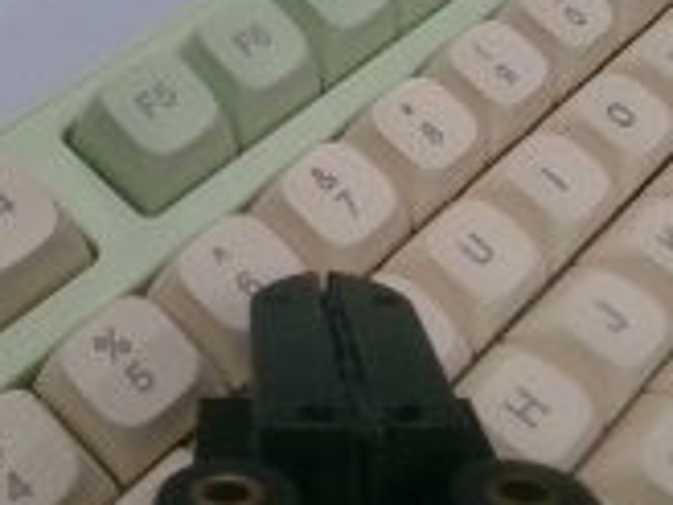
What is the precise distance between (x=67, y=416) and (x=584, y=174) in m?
0.08

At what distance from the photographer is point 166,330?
0.355 feet

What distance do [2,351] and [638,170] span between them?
99 mm

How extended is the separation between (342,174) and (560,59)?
4.7 centimetres

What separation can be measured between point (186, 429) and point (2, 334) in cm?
2.7

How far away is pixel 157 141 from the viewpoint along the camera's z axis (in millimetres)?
122

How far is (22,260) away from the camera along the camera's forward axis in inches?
4.31

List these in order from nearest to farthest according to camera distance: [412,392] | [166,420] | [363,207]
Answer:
[412,392]
[166,420]
[363,207]

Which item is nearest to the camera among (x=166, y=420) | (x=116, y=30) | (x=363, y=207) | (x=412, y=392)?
(x=412, y=392)

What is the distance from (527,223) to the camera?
0.13m

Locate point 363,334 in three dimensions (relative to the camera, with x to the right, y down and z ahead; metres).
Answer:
(0.002, 0.008, 0.090)

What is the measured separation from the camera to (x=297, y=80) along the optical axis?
0.14m

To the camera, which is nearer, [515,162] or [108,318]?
[108,318]

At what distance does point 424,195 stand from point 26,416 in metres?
0.06

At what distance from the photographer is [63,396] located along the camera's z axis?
0.334ft

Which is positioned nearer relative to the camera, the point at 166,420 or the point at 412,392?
the point at 412,392

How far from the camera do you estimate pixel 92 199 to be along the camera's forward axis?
12.5cm

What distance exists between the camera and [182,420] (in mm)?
106

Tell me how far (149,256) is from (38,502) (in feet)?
0.13

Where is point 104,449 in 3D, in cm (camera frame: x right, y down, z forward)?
(-2.7, 2.3, 10.2)

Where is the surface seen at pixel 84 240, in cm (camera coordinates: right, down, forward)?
(-3.6, -0.2, 12.2)

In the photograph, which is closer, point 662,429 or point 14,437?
point 14,437

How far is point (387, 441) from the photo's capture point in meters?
0.07
